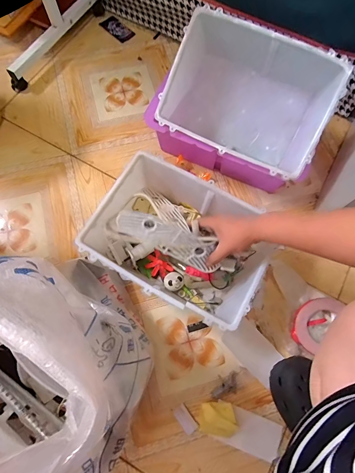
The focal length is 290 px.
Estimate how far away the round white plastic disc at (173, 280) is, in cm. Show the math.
Edges: (163, 281), (184, 282)
True span ≈ 4.8 cm
Apparent span = √((184 - 163)² + (282 - 281)²) = 21 px
Depth = focal length · true span / apparent span = 290 · 4.8 / 21 = 66.3 cm
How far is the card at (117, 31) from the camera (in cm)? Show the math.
Edges: (105, 19), (130, 39)
True span ≈ 10.0 cm
Apparent span = √((130 - 105)² + (39 - 19)²) = 32 px
Depth = focal length · true span / apparent span = 290 · 10.0 / 32 = 90.6 cm
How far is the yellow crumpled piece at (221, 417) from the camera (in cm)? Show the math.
Edges: (198, 419), (236, 419)
True span ≈ 7.3 cm
Apparent span = 236 - 198 = 38 px
Depth = focal length · true span / apparent span = 290 · 7.3 / 38 = 55.7 cm
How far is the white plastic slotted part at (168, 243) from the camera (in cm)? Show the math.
Edges: (114, 228), (218, 266)
True span ≈ 20.7 cm
Apparent span = √((218 - 114)² + (266 - 228)²) = 111 px
Depth = focal length · true span / apparent span = 290 · 20.7 / 111 = 54.1 cm
